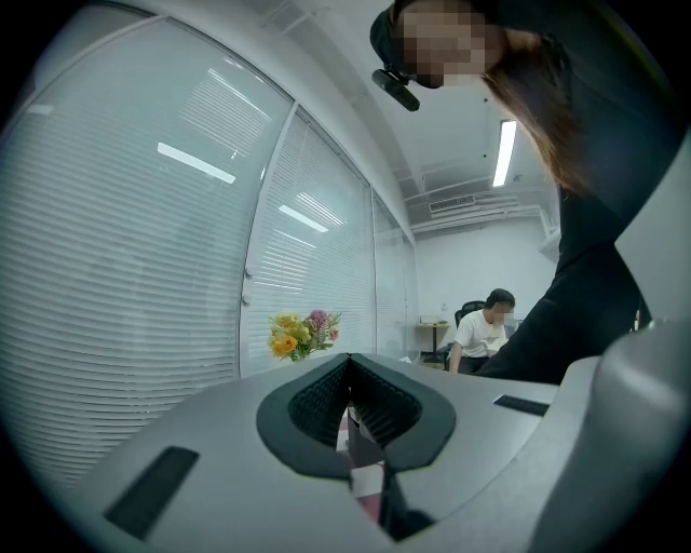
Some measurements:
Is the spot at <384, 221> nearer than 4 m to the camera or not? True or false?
true
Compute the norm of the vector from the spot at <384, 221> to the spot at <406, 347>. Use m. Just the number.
1.76
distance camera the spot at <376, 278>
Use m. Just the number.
1.45
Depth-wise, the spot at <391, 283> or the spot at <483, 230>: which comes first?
spot at <391, 283>
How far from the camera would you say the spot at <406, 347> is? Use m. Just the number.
2.17
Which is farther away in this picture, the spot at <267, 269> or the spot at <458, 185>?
spot at <458, 185>
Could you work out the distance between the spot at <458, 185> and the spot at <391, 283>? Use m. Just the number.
2.38
